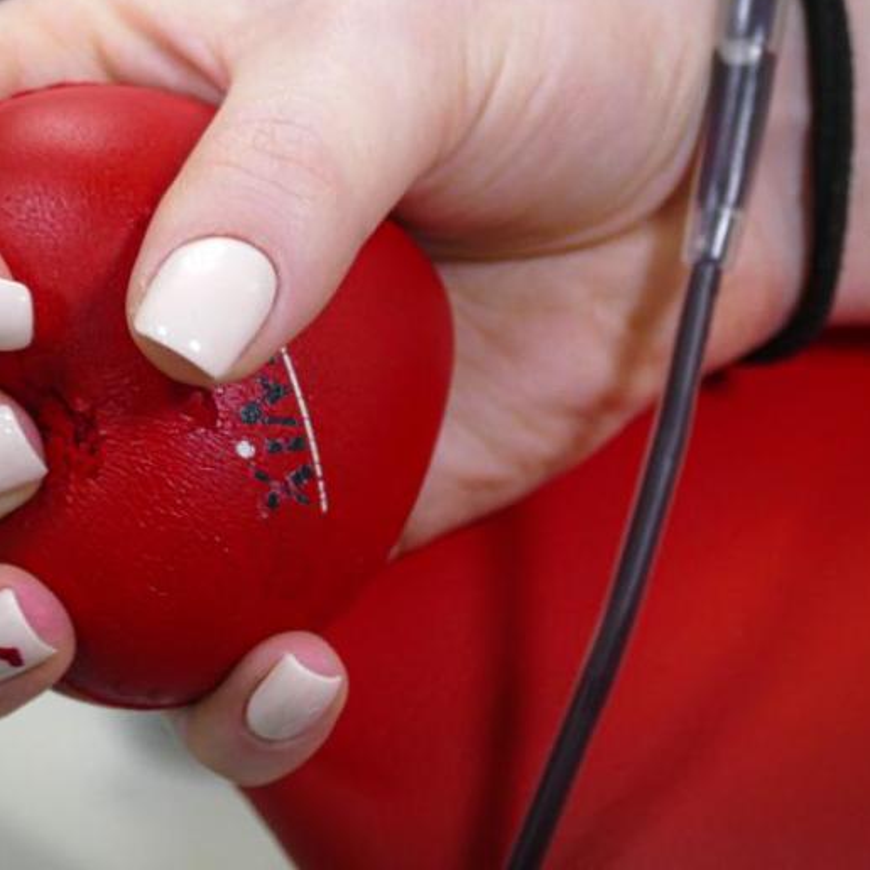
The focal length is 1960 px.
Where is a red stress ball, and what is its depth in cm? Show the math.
Position in the image: (154, 445)
Endpoints: (7, 100), (301, 627)
Apparent size = √((301 - 7)² + (627 - 100)²) = 603 px
Real size ≈ 6.4 cm
Distance from the camera = focal length × real size / apparent size = 1960 × 6.4 / 603 = 20.8 cm
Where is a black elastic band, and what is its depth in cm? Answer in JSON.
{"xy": [821, 141], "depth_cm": 26.4}
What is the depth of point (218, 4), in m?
0.25
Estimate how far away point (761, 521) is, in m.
0.25
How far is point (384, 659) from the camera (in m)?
0.24
